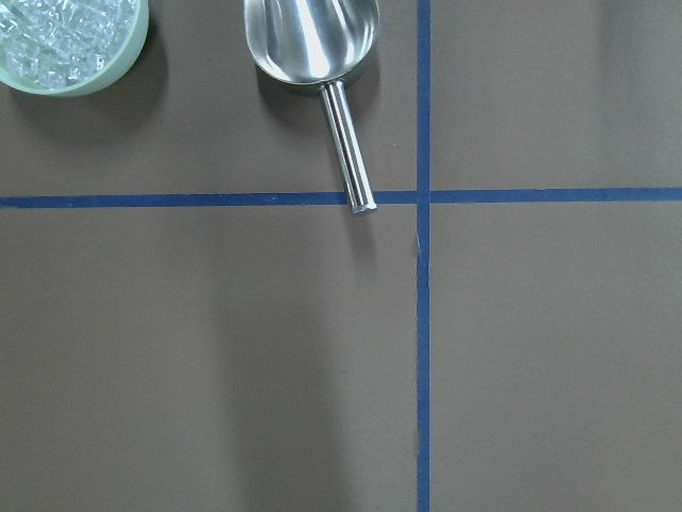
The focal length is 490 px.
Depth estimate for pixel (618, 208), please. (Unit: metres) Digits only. 0.377
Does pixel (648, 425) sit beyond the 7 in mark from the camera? Yep.
